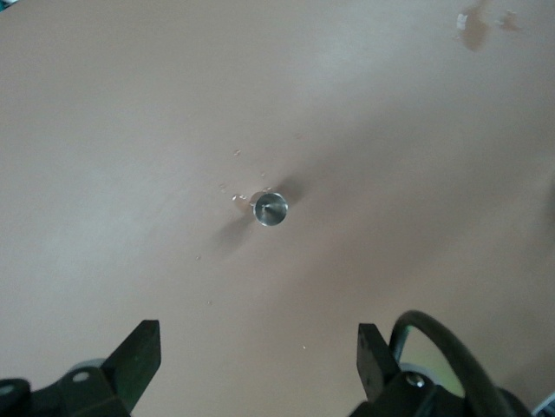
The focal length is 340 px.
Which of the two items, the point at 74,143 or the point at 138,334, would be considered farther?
the point at 74,143

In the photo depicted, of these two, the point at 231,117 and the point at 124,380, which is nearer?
the point at 124,380

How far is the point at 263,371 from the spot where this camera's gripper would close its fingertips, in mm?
521

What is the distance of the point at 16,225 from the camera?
1.733 ft

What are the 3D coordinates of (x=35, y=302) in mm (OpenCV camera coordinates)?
(-402, 148, 546)

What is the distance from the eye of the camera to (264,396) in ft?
2.08

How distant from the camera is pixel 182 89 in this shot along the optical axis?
550mm

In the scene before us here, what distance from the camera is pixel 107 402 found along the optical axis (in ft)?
0.28

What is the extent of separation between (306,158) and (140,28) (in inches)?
13.37

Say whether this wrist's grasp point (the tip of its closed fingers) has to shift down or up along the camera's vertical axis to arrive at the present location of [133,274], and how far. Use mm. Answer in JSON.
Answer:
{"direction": "down", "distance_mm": 43}

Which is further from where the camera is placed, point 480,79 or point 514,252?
point 514,252

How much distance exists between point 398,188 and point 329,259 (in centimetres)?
18.9

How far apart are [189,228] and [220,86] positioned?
0.801ft

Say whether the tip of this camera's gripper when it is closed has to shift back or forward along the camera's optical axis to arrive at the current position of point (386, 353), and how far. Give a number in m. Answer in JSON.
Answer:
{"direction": "back", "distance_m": 0.043}

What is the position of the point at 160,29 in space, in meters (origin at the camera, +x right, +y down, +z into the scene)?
(-0.191, -0.292, 0.534)

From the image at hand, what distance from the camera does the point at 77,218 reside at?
0.54 meters

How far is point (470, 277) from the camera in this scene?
684mm

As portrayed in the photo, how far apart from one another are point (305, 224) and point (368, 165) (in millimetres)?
159

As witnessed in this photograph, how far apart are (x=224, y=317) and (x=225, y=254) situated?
116 millimetres

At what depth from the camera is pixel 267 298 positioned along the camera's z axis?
24.16 inches

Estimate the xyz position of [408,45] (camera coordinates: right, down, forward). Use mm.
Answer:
(235, -304, 610)

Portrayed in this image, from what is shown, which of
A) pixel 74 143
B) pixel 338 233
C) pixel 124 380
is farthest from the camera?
pixel 338 233

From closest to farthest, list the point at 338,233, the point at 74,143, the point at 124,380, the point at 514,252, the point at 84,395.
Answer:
1. the point at 84,395
2. the point at 124,380
3. the point at 74,143
4. the point at 338,233
5. the point at 514,252

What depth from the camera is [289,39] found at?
572 mm

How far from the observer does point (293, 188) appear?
1.971 feet

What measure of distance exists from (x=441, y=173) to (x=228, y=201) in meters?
0.41

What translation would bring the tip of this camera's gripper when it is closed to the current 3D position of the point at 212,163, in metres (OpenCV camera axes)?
(-0.105, -0.144, 0.407)
